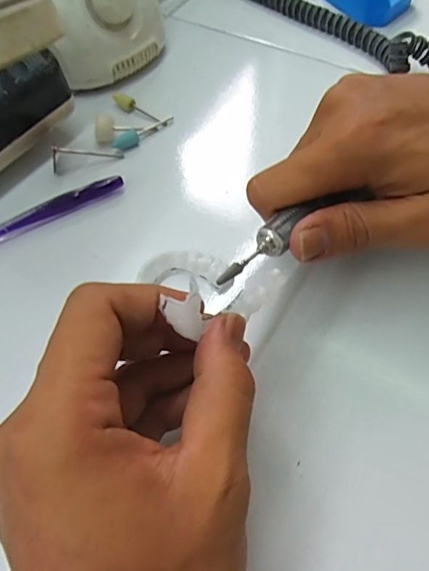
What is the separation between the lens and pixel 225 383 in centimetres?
15.6

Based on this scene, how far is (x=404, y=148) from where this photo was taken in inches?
7.43

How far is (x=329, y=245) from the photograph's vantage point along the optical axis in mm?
204

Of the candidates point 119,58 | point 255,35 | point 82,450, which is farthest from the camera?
point 255,35

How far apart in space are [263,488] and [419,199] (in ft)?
0.478

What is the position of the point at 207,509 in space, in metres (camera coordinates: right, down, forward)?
(-0.002, 0.067, 0.132)

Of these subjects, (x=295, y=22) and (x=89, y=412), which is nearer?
(x=89, y=412)

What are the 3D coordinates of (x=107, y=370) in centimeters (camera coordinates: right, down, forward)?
(-3.4, 2.7, 14.1)

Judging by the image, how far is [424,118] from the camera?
19.4cm

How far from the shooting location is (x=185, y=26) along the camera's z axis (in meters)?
0.393

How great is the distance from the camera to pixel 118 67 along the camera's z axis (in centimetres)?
33.5

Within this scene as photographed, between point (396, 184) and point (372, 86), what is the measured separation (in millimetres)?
49

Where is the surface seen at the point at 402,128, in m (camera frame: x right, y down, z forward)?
(0.082, -0.069, 0.192)

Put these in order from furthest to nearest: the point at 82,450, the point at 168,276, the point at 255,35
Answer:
the point at 255,35, the point at 168,276, the point at 82,450

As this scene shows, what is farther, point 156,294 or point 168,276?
point 168,276

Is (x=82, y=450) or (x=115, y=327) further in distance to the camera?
(x=115, y=327)

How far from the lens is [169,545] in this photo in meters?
0.122

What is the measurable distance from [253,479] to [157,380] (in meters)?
0.063

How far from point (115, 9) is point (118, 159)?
4.18 inches

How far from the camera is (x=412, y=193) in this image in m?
0.196

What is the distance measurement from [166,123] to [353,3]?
20.7cm

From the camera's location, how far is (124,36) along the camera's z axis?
0.328 metres

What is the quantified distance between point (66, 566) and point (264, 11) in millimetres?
430
